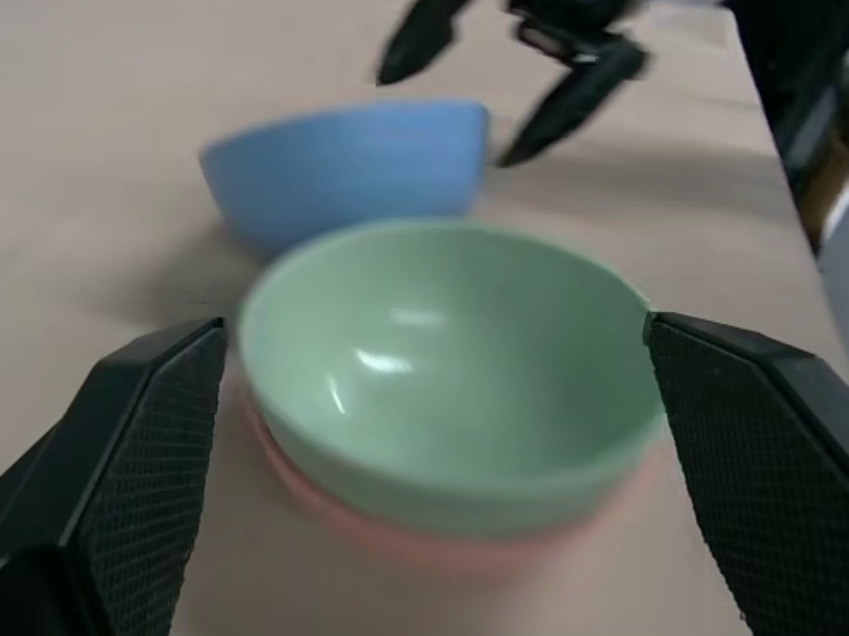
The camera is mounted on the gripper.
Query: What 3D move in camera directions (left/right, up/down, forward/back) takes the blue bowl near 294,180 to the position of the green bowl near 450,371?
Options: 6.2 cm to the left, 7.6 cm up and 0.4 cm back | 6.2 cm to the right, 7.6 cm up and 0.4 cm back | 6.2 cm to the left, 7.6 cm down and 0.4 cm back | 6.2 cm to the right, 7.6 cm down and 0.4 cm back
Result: 6.2 cm to the right, 7.6 cm down and 0.4 cm back
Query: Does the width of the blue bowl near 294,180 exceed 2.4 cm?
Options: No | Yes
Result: Yes
